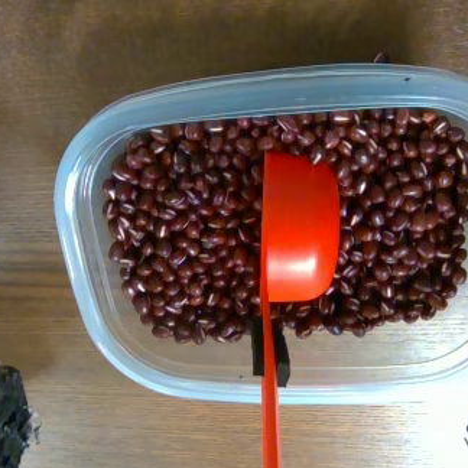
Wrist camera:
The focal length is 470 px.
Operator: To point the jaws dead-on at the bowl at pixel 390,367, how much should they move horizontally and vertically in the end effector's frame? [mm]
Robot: Right by 51 millimeters and down by 53 millimeters.
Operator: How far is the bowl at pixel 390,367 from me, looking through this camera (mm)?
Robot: 178 millimeters.
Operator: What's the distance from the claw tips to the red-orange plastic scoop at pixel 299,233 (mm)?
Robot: 79 millimeters.
